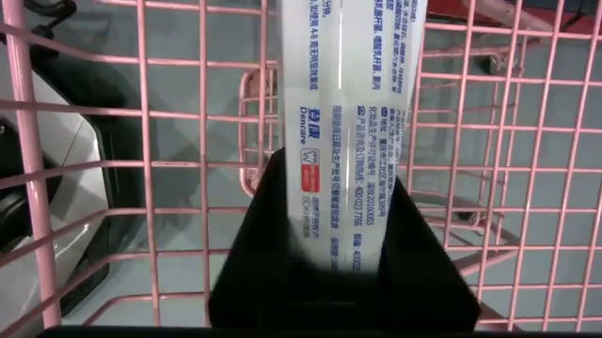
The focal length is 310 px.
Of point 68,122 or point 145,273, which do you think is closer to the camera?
point 68,122

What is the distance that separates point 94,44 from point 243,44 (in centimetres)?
34.6

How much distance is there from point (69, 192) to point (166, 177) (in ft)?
0.830

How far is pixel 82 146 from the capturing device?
0.526 meters

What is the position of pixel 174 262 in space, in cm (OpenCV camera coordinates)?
(-31.5, 23.9, 80.4)

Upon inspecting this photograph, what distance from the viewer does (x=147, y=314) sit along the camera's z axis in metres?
0.808

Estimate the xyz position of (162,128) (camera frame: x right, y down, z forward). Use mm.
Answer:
(-329, -103, 763)

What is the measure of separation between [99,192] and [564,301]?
1188mm

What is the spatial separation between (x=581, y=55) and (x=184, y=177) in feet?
3.305

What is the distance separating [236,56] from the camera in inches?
29.39

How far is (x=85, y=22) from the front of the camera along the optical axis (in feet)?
2.367

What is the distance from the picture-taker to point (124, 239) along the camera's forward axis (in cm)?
73.9

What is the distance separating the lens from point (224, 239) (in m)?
0.767

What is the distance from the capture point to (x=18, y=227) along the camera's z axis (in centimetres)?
62.0

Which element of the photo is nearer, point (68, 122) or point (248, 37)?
point (68, 122)

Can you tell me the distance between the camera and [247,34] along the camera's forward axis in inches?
29.07
